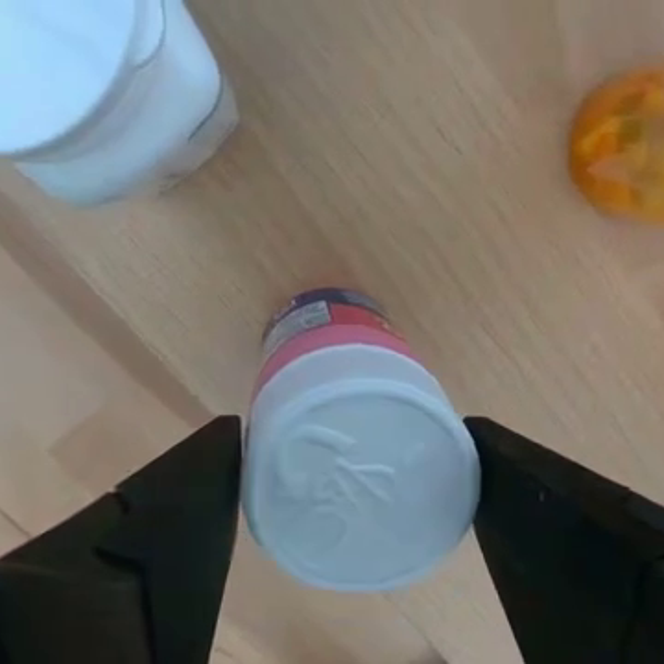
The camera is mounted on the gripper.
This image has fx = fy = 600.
**Question:** Planning a pinch grasp on the white cap seen at [362, 458]: how wide is it (m)? Round it. Leave out the unit.
**Answer:** 0.04

